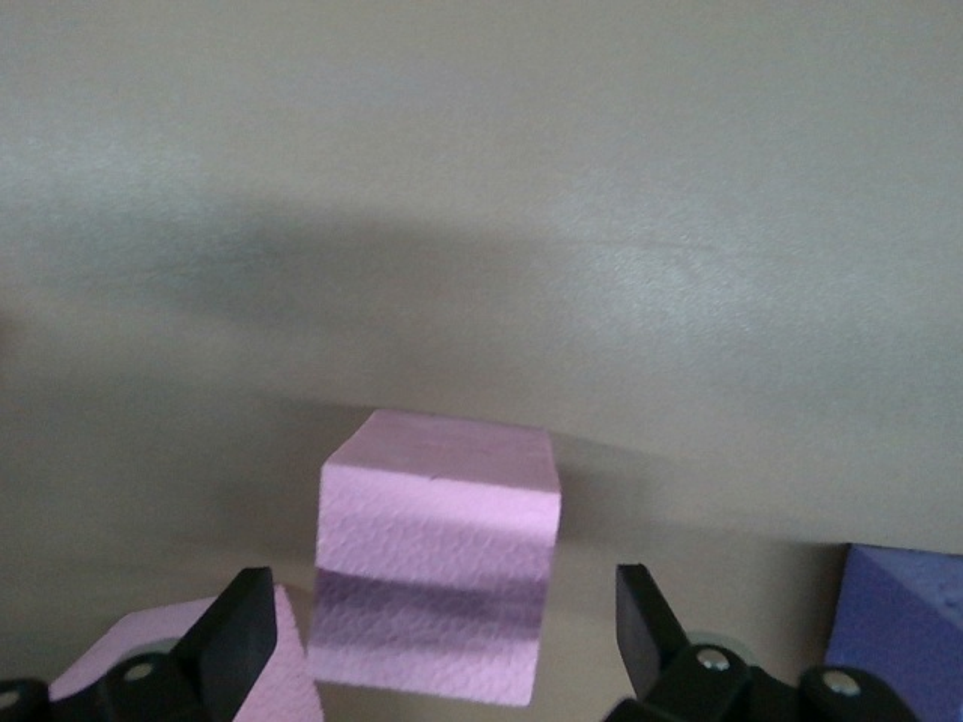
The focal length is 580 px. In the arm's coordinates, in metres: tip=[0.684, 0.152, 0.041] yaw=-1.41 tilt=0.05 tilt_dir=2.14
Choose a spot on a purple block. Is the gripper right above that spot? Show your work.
Purple block: at (440, 515)
Going straight down, the gripper lands at: (446, 575)
Error right in the picture ≈ 0.001 m
Error up in the picture ≈ 0.025 m
Picture right, in the arm's axes = (cos(yaw), sin(yaw)) = (cos(-1.41), sin(-1.41)) = (0.160, -0.987)
Picture up, in the arm's axes = (-sin(yaw), cos(yaw)) = (0.987, 0.160)
Move = error right · picture right + error up · picture up = 0.001 · (0.160, -0.987) + 0.025 · (0.987, 0.160) = (0.025, 0.003) m
Target = tip + move = (0.684, 0.152) + (0.025, 0.003) = (0.709, 0.155) m
Distance to move = √(0.025² + 0.003²) = 0.025 m
Lined up (within 0.02 m)? 0.025 ≥ 0.02, so no
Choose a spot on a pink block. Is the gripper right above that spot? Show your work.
Pink block: at (282, 695)
Going straight down, the gripper lands at: (446, 575)
Error right in the picture ≈ -0.060 m
Error up in the picture ≈ -0.057 m
Picture right, in the arm's axes = (cos(yaw), sin(yaw)) = (cos(-1.41), sin(-1.41)) = (0.160, -0.987)
Picture up, in the arm's axes = (-sin(yaw), cos(yaw)) = (0.987, 0.160)
Move = error right · picture right + error up · picture up = -0.060 · (0.160, -0.987) + (-0.057) · (0.987, 0.160) = (-0.066, 0.050) m
Target = tip + move = (0.684, 0.152) + (-0.066, 0.050) = (0.618, 0.202) m
Distance to move = √((-0.066)² + 0.050²) = 0.083 m
Lined up (within 0.02 m)? 0.083 ≥ 0.02, so no
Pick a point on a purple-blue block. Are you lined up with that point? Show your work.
Purple-blue block: at (897, 630)
Going straight down, the gripper lands at: (446, 575)
Error right in the picture ≈ 0.138 m
Error up in the picture ≈ -0.025 m
Picture right, in the arm's axes = (cos(yaw), sin(yaw)) = (cos(-1.41), sin(-1.41)) = (0.160, -0.987)
Picture up, in the arm's axes = (-sin(yaw), cos(yaw)) = (0.987, 0.160)
Move = error right · picture right + error up · picture up = 0.138 · (0.160, -0.987) + (-0.025) · (0.987, 0.160) = (-0.003, -0.140) m
Target = tip + move = (0.684, 0.152) + (-0.003, -0.140) = (0.681, 0.012) m
Distance to move = √((-0.003)² + (-0.140)²) = 0.140 m
Lined up (within 0.02 m)? 0.140 ≥ 0.02, so no
